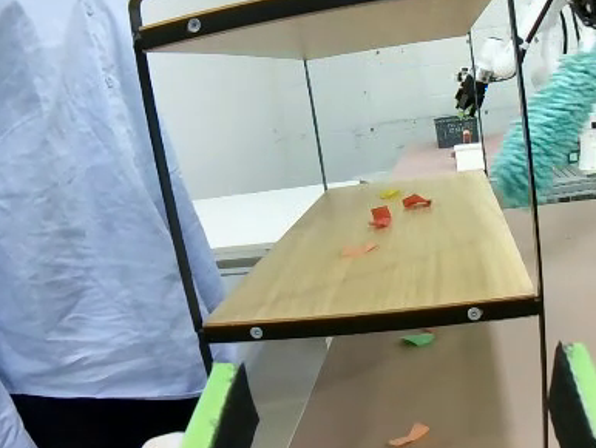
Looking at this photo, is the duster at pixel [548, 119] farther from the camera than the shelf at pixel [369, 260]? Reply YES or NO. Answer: YES.
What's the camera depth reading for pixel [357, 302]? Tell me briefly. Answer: About 0.338 m.
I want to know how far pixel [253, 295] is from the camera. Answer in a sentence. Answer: That's 0.391 m.
